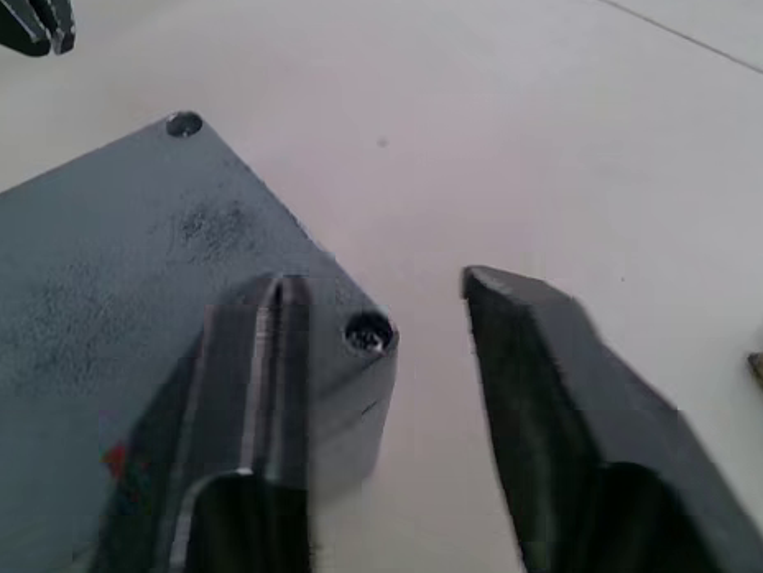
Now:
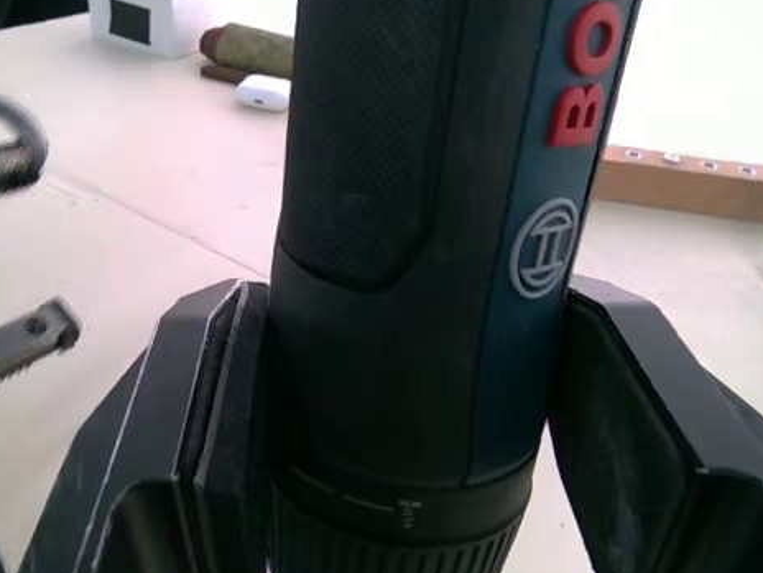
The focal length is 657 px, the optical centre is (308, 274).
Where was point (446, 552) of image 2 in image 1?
out of view
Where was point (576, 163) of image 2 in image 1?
moved
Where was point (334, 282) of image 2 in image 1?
out of view
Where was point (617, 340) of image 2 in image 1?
on the gripper
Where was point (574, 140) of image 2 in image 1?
moved
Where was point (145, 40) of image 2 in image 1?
out of view
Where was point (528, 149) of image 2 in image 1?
moved
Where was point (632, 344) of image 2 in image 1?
on the gripper
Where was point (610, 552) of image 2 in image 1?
on the gripper
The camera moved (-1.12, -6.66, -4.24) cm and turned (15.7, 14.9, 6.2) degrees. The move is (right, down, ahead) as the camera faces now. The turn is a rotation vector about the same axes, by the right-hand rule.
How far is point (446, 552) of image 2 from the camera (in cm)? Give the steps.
Same point in image 1: out of view, so can't triangulate
Estimated depth ~ 8.0 cm
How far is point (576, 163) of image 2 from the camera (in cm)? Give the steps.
Same point in image 1: it moved, so can't triangulate
Estimated depth ~ 6.6 cm
